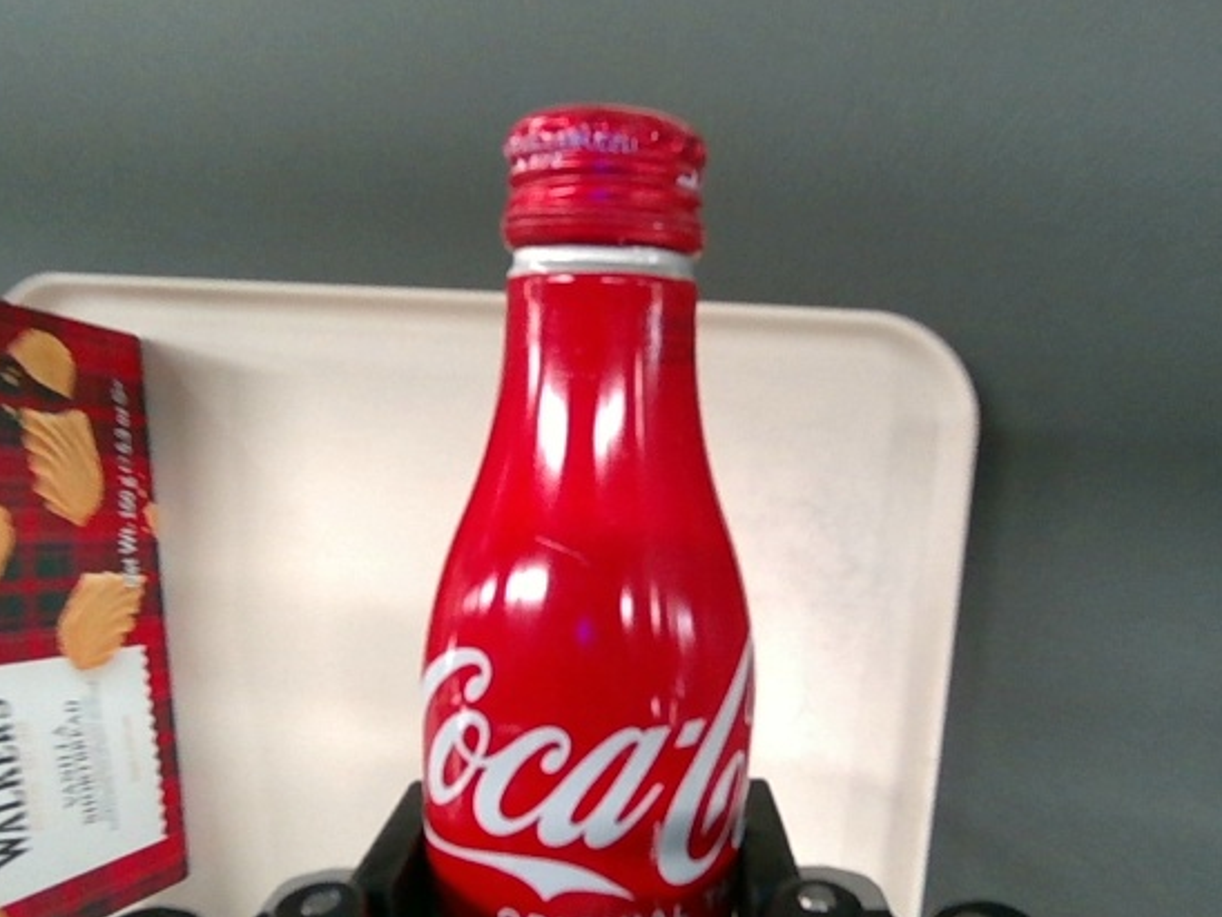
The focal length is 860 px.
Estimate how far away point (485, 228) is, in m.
0.304
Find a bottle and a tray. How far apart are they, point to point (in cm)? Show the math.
Bottle: pixel (592, 639), depth ≈ 10.8 cm
Tray: pixel (846, 574), depth ≈ 27.2 cm
Offset in the image plane ≈ 7.3 cm
Depth offset = 27.2 − 10.8 = 16.4 cm
Total distance = √(offset in the image plane² + depth offset²) = √(7.3² + 16.4²) = 18.0 cm
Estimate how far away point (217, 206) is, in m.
0.328
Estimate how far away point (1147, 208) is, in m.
0.256
